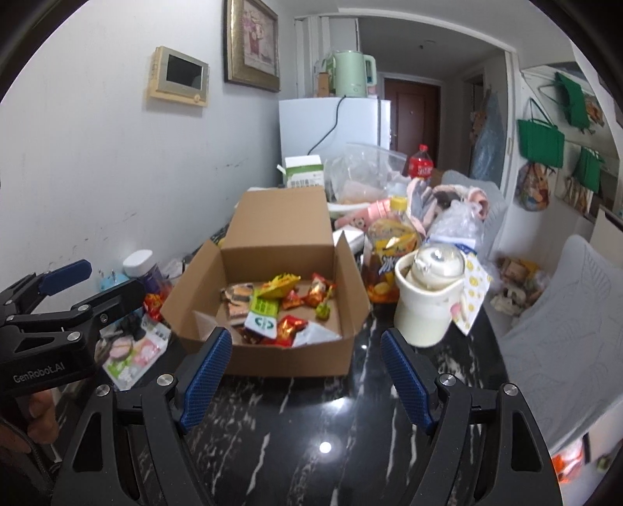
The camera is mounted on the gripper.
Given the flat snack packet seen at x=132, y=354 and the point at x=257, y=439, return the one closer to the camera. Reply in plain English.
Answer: Should be the point at x=257, y=439.
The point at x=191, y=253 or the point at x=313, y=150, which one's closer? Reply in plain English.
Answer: The point at x=191, y=253.
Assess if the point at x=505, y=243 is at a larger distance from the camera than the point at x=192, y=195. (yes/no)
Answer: Yes
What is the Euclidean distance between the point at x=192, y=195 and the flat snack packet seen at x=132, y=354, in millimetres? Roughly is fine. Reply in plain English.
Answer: Approximately 484 millimeters.
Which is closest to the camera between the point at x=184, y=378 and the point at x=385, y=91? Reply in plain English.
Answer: The point at x=184, y=378, by the look of it.
